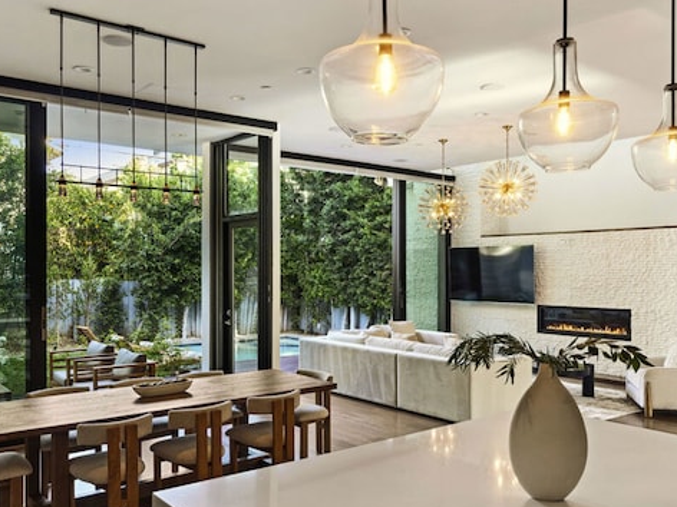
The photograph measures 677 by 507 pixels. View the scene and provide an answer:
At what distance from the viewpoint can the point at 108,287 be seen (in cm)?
978

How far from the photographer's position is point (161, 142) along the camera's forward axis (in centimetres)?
726

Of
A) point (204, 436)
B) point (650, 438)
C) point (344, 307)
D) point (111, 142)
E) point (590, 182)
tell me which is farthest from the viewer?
point (344, 307)

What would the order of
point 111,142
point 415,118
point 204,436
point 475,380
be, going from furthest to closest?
point 111,142
point 475,380
point 204,436
point 415,118

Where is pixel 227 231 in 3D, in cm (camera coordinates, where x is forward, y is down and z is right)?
(738, -27, -136)

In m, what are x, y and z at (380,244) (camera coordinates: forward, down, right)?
(12.98, -0.20, 0.89)

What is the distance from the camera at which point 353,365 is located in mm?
7204

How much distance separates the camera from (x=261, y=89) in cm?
554

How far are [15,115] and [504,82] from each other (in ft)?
13.9

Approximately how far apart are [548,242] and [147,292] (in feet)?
22.0

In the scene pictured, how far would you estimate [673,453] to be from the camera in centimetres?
214

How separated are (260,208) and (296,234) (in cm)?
682

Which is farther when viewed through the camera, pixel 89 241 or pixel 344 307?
pixel 344 307

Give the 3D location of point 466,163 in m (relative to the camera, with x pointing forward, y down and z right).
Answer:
(9.94, -1.44, 2.05)

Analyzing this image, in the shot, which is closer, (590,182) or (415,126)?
(415,126)

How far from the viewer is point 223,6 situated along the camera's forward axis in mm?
3710

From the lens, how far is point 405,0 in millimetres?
3677

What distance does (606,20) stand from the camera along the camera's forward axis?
13.4 feet

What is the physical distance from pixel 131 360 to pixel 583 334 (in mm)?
6155

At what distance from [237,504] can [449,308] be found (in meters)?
9.25

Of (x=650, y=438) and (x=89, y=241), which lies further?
(x=89, y=241)

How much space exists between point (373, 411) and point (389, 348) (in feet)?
2.33

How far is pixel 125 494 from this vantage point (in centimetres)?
360
